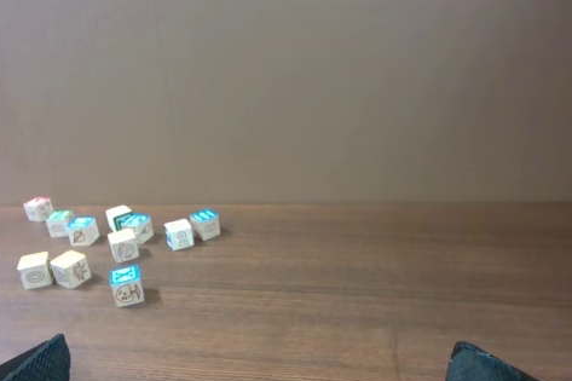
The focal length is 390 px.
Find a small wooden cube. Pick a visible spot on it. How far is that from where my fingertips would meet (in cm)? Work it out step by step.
Where the fingertips would meet: at (258, 360), depth ≈ 9.5 cm
Small wooden cube: at (70, 266), depth ≈ 44.7 cm
Ahead = object depth − fingertip depth = 44.7 − 9.5 = 35.2 cm
Right of the fingertips ≈ -21.5 cm
Down from the fingertips ≈ 2.3 cm
Straight-line distance = √(ahead² + right² + down²) = √(35.2² + (-21.5)² + 2.3²) = 41.3 cm
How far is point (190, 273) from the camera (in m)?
0.469
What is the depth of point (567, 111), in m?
0.538
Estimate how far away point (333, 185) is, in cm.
62.6
